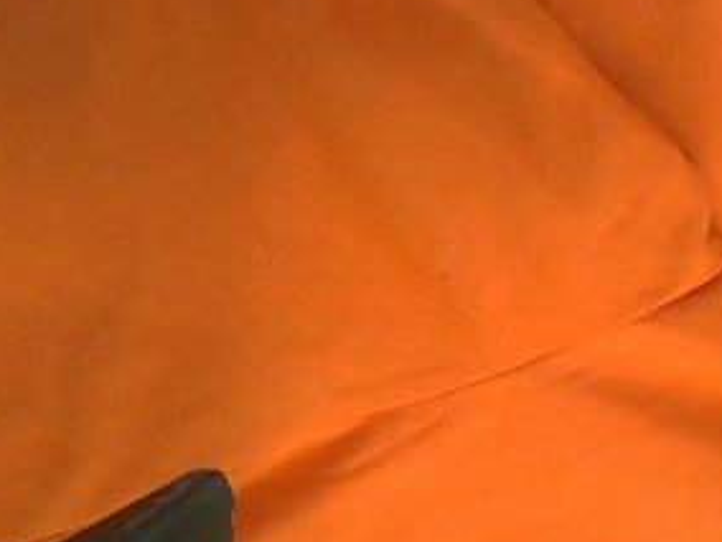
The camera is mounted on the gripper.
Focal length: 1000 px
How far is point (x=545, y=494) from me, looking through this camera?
Looks like 0.254m.
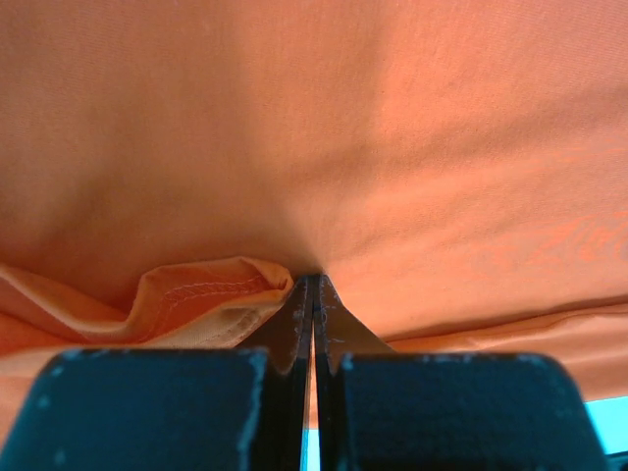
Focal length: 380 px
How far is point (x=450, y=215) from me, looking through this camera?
Looks like 0.133m.
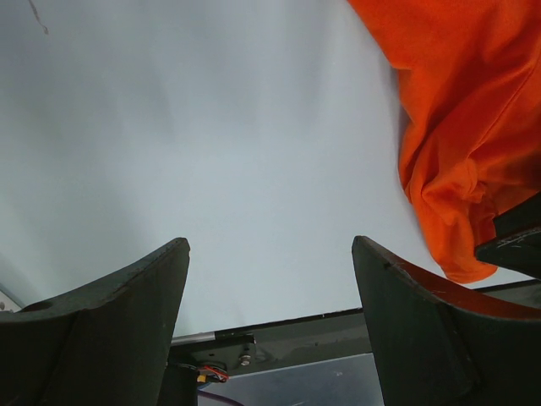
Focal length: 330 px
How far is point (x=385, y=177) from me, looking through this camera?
Looks like 0.241m.
